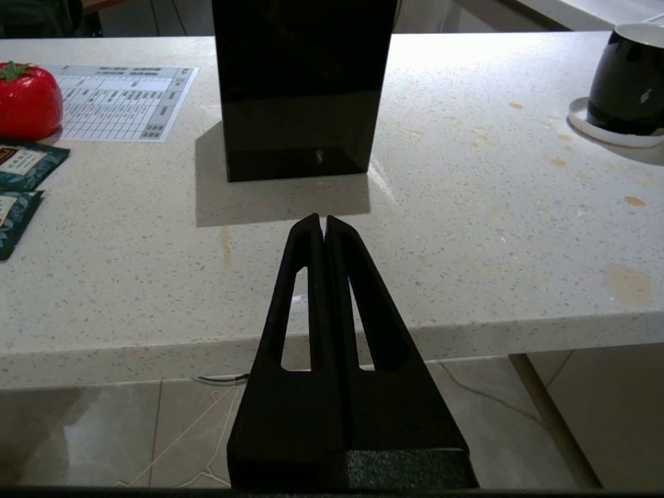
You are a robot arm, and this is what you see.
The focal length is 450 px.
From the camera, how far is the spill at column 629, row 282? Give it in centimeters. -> 32.7 centimeters.
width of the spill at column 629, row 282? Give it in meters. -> 0.035 meters.
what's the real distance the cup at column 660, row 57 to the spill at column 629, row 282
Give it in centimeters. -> 24.9 centimeters.
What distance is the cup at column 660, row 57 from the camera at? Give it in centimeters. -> 42.1 centimeters.
